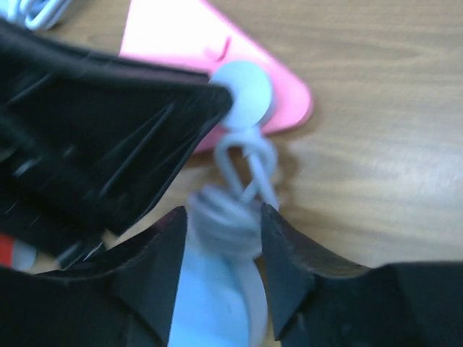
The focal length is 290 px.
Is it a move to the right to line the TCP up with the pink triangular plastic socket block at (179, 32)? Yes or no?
no

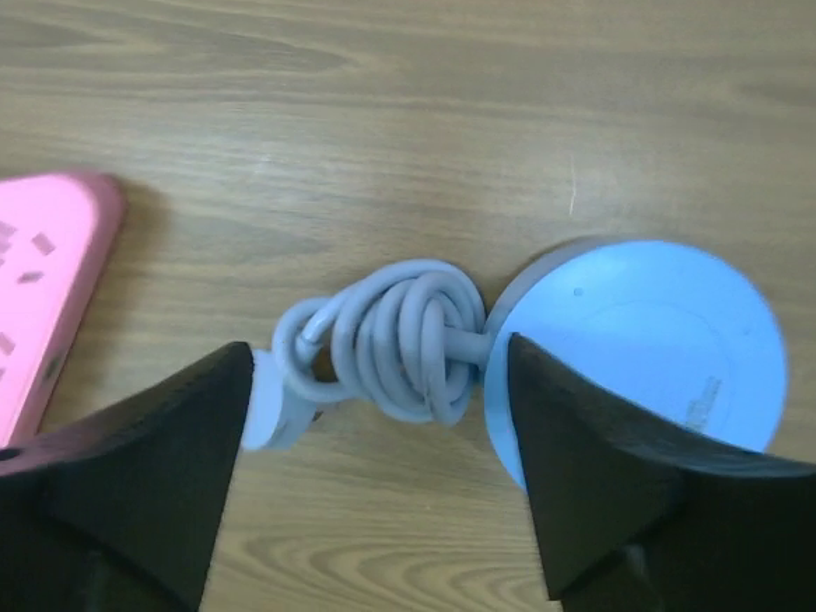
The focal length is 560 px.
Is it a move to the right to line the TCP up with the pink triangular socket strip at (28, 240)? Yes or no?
no

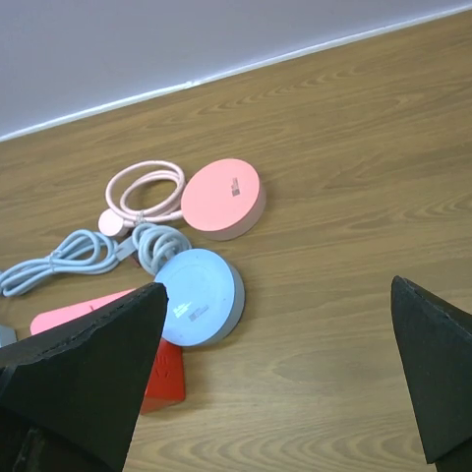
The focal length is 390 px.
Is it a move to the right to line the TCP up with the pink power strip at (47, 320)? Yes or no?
no

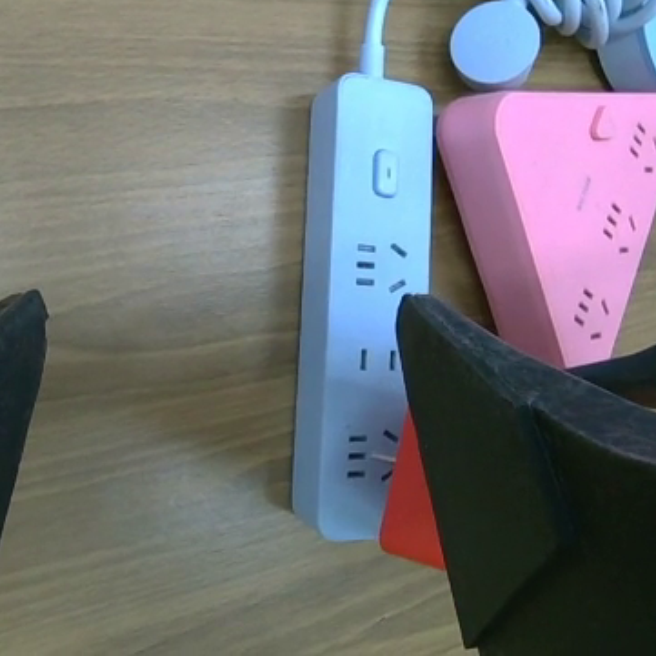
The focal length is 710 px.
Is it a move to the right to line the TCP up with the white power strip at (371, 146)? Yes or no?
yes

